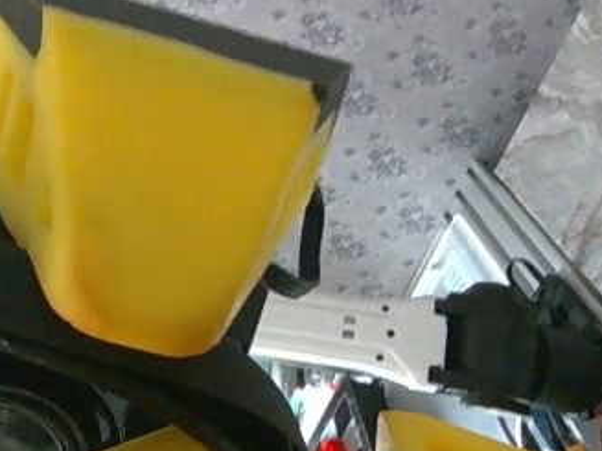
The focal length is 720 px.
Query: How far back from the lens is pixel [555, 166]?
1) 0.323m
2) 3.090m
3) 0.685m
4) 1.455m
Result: 3)
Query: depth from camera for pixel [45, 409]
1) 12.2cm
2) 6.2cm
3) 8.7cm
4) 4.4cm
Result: 3)
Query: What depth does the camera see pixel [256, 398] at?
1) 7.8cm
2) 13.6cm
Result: 1)
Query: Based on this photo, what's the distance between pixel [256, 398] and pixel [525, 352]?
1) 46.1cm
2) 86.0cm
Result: 1)
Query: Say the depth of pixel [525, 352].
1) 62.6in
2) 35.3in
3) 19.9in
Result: 3)
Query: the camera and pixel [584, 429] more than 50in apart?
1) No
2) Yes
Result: 1)
